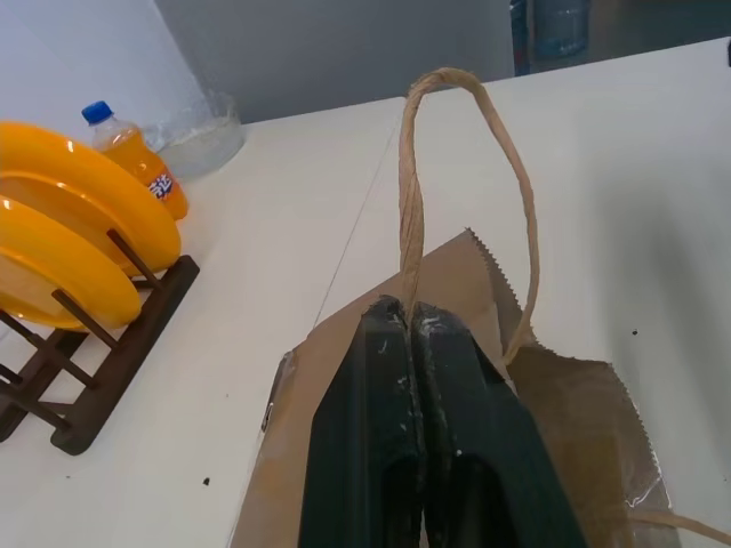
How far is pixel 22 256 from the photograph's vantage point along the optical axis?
300 millimetres

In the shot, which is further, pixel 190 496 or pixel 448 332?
pixel 190 496

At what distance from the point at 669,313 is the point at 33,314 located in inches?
19.19

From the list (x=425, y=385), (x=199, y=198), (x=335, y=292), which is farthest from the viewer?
(x=199, y=198)

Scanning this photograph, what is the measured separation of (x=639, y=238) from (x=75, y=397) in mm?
473

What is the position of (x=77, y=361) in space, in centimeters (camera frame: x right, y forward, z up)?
(-27.2, 42.3, -8.0)

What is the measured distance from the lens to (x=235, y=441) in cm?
31.8

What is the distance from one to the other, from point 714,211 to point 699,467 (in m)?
0.199

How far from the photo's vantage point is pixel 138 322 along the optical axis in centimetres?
41.2

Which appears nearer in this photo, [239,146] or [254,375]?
[254,375]

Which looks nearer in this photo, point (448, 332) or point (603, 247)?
point (448, 332)

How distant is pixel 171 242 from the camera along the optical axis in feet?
1.337

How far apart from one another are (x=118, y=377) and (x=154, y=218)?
138 millimetres

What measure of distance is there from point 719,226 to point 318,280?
30.9 centimetres

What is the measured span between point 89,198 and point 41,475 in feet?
0.729

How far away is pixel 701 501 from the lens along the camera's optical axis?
0.685 feet

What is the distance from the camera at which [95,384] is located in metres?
0.372

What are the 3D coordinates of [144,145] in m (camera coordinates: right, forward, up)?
(-0.246, 0.501, 0.148)

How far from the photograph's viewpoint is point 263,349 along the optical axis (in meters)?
0.372

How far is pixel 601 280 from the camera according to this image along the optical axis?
31.1 cm

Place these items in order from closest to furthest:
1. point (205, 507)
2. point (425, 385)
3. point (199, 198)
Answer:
point (425, 385), point (205, 507), point (199, 198)

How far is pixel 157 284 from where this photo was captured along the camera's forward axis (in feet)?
1.388

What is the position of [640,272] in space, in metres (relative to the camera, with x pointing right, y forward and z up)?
(0.189, 0.307, 0.004)
